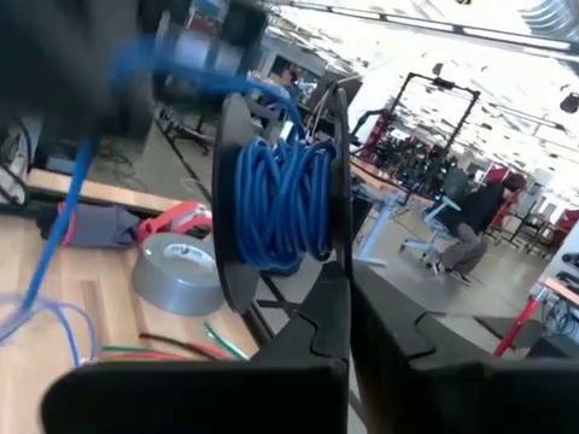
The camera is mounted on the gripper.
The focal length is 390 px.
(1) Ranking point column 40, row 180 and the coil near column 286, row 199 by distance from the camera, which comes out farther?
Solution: The more distant is point column 40, row 180.
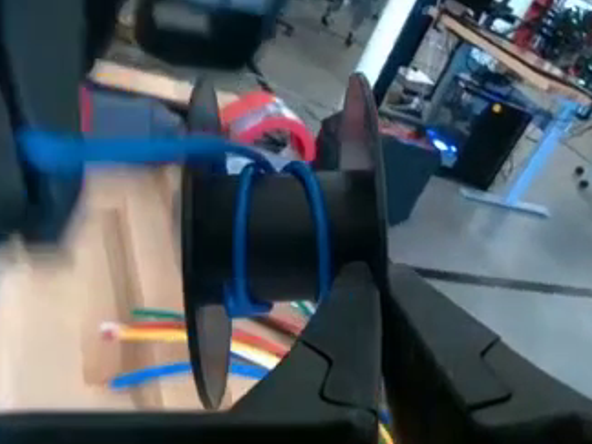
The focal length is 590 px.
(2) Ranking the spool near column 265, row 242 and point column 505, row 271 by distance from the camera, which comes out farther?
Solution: The more distant is point column 505, row 271.
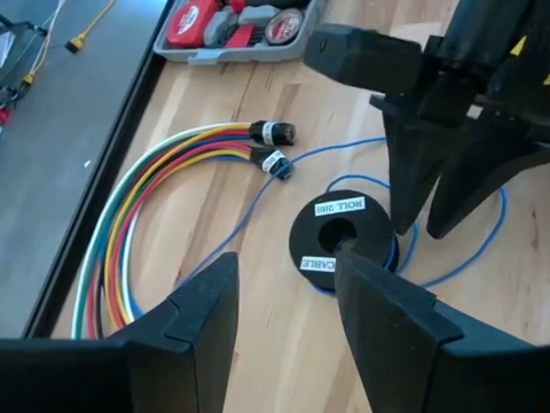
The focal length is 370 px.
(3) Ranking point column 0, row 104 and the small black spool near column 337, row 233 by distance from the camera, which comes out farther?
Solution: The more distant is point column 0, row 104.
